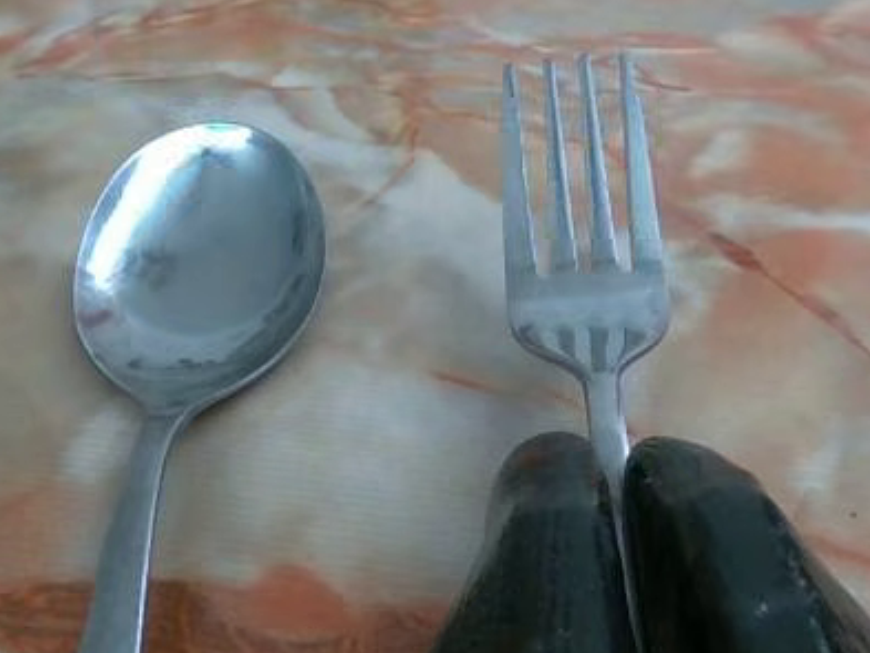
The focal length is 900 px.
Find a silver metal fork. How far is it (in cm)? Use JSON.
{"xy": [592, 315], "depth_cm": 13.6}
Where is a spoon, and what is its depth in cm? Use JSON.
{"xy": [198, 282], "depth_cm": 14.6}
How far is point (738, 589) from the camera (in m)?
0.069
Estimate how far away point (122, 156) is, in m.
0.190
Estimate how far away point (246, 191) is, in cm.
15.3
